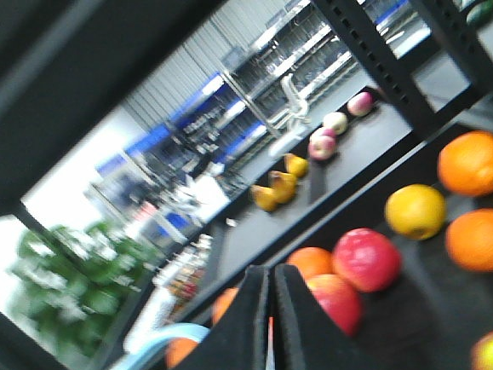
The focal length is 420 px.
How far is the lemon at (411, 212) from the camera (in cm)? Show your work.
Physical span ≈ 8.8 cm
Edges: (385, 212), (445, 212)
Span in pixels = 445 - 385 = 60 px
Distance = focal length × physical span / span in pixels = 420 × 8.8 / 60 = 61.6 cm
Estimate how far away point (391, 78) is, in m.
0.763
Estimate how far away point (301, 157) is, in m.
1.606
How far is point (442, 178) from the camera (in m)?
0.661
